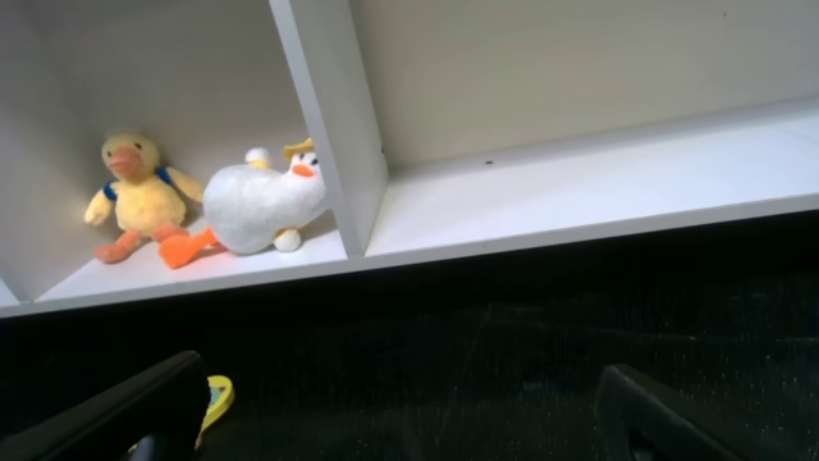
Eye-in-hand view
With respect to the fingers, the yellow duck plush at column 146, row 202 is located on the left.
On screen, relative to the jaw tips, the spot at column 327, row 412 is lower.
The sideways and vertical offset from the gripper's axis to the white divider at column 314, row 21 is 0.068 meters left and 0.067 meters up.
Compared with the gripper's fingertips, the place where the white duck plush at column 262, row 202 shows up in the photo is higher.
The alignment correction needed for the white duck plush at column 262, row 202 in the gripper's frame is 0.120 meters left and 0.063 meters down.
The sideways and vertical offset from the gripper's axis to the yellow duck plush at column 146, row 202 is 0.272 meters left and 0.099 meters down.
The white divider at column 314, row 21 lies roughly 0.261 meters from the fingertips.
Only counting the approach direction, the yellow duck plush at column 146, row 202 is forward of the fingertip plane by 0.311 meters.
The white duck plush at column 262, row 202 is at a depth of 0.334 meters.
